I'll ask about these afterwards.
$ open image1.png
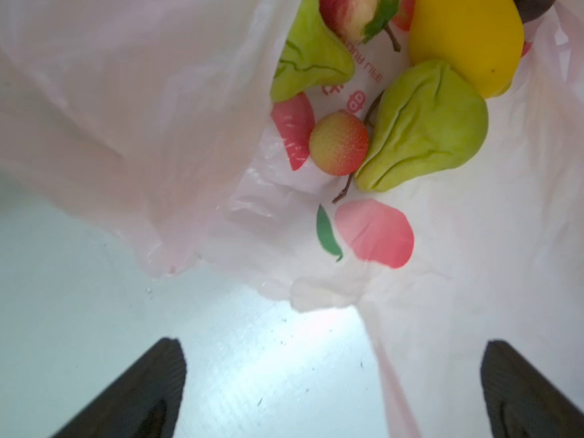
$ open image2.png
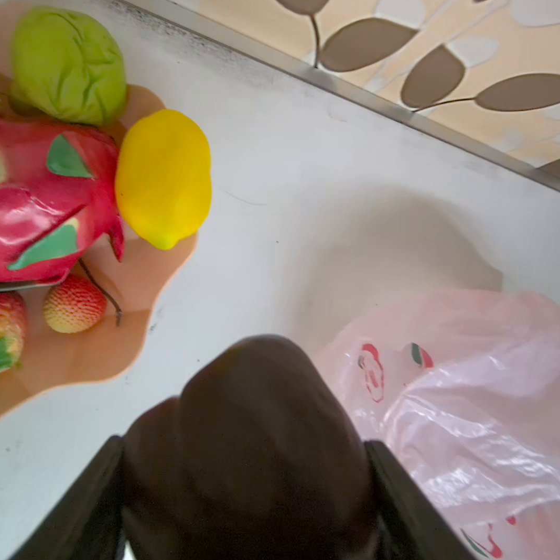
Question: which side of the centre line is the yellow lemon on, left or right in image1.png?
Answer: Right

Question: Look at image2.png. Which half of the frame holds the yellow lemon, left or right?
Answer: Left

